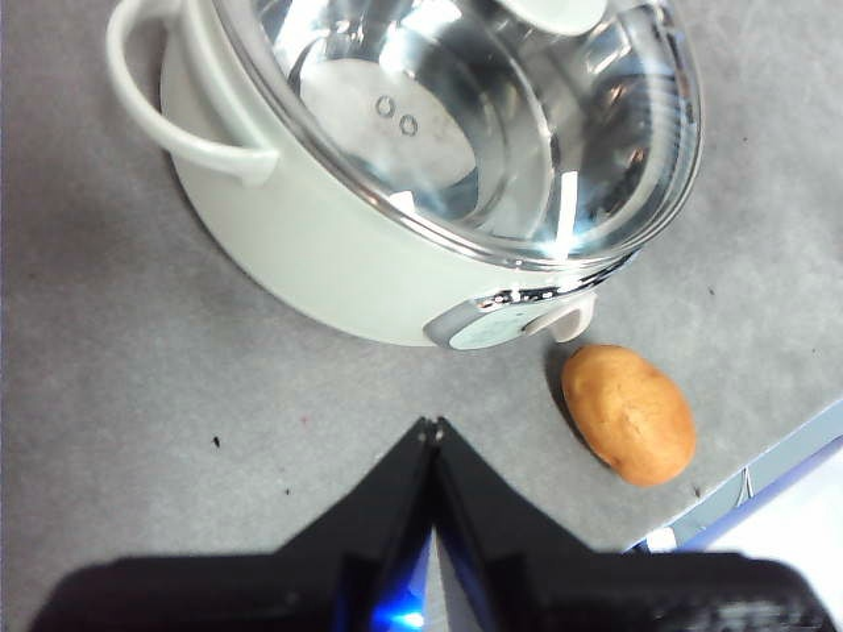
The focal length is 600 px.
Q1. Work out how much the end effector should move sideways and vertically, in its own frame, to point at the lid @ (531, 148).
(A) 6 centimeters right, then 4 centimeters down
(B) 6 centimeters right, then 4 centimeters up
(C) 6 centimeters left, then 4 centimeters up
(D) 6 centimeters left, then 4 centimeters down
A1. B

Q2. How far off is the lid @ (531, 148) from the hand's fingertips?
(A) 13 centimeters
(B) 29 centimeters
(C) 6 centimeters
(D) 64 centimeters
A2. B

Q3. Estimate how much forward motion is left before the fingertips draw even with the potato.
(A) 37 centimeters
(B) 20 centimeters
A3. B

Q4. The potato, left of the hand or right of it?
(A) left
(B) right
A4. B

